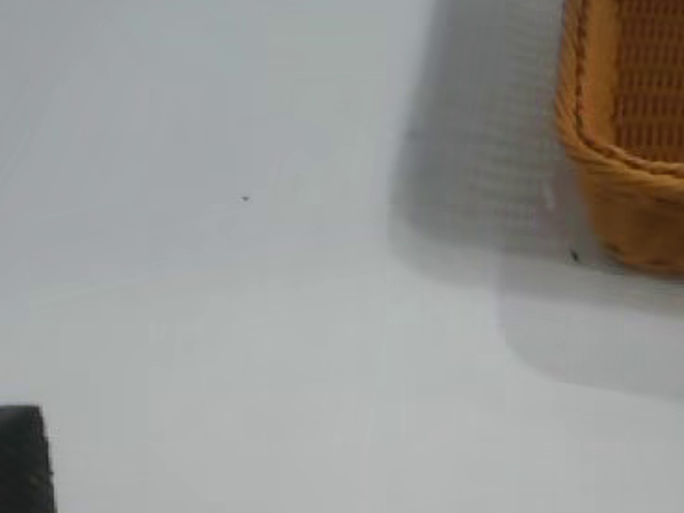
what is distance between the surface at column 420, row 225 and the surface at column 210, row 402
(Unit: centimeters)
The distance is about 13.2 cm.
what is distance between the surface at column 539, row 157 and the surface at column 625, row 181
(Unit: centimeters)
The distance is about 13.8 cm.
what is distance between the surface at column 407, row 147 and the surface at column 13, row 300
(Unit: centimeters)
The distance is about 20.1 cm.
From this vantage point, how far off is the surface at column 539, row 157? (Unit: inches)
The depth is 19.0 in.
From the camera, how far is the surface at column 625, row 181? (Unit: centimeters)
About 34.7 cm.
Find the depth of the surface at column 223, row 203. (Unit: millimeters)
Around 468 mm.
